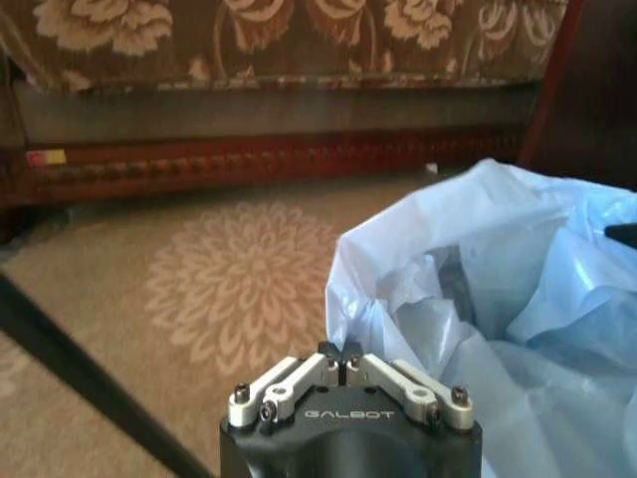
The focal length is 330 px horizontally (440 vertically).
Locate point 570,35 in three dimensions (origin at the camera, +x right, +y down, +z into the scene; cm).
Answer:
(40.1, -25.2, 52.4)

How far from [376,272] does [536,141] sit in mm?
542

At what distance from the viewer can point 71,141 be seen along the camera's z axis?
0.619 meters

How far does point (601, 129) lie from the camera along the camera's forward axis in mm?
499

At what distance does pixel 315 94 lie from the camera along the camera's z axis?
0.769m

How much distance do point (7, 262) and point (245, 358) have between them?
50.6 cm

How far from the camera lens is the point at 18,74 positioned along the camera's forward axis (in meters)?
0.555

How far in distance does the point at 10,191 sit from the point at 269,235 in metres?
0.492

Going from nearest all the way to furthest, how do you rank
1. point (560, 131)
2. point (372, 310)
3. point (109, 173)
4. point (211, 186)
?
point (372, 310), point (560, 131), point (109, 173), point (211, 186)

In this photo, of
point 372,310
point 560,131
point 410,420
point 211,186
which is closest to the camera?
point 410,420

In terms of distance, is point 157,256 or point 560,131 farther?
point 157,256

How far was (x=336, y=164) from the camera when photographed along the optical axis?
0.858 m

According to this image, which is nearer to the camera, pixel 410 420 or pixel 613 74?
pixel 410 420

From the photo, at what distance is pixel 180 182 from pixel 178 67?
0.217 m

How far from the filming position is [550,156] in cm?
57.1

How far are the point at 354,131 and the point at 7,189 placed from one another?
733 mm

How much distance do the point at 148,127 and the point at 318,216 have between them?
0.422 meters

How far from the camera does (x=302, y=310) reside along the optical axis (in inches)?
24.88

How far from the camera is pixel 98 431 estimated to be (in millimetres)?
436

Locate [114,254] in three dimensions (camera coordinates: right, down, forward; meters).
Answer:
(-0.441, 0.019, 0.682)

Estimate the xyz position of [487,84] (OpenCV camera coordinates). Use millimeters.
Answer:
(440, -319, 868)

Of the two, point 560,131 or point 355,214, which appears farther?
point 355,214

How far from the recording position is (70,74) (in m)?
0.514
